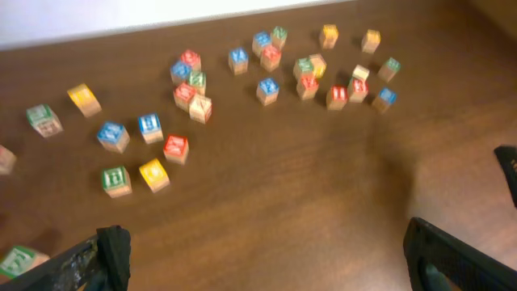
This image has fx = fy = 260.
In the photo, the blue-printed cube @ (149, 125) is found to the left of the gripper.
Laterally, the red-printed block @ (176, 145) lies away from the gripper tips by thirteen centimetres left.
